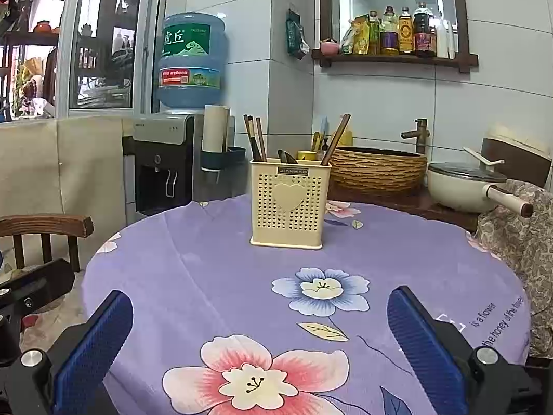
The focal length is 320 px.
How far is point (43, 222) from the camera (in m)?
0.621
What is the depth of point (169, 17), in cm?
108.7
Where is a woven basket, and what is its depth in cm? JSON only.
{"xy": [364, 169], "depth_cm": 101.9}
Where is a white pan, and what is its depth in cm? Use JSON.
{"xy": [462, 187], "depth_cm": 81.1}
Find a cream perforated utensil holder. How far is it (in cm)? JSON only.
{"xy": [288, 194], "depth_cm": 56.4}
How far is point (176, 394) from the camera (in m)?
0.234
